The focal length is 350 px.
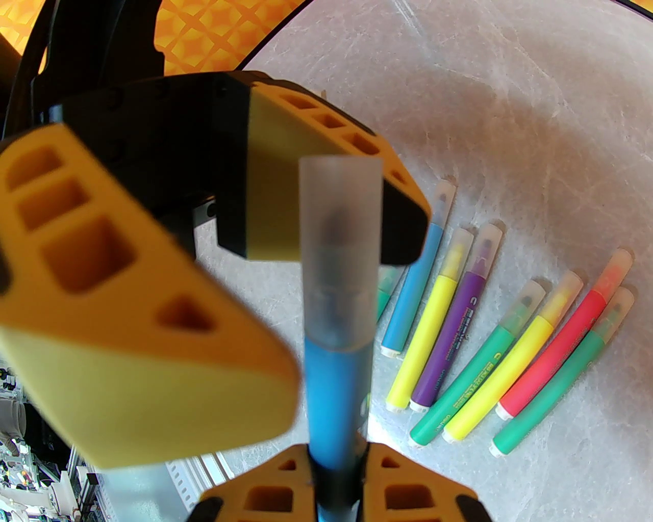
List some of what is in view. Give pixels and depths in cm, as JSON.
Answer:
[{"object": "raised pen", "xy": [334, 397], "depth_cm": 6.9}]

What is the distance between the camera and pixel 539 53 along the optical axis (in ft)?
0.715

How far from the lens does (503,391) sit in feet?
0.600

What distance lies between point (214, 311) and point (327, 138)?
0.194 ft

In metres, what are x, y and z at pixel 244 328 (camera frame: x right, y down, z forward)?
(-0.010, 0.006, 0.039)

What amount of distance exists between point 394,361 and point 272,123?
19.2 cm

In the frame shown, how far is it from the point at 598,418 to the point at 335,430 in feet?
0.626

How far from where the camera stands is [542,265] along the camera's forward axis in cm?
19.4

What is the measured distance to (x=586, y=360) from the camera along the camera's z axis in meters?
0.158

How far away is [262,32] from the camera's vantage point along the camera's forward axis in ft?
1.678

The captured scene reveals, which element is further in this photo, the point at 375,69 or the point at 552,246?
the point at 375,69

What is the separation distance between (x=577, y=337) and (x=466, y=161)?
15.6 centimetres

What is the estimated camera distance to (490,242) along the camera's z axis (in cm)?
21.8

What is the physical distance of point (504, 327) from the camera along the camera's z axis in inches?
7.72

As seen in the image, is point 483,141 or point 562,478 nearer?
point 562,478

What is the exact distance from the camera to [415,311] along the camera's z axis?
0.234 metres

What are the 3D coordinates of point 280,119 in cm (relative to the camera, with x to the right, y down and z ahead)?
(-1.3, -4.3, 8.4)

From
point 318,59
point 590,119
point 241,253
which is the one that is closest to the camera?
point 241,253
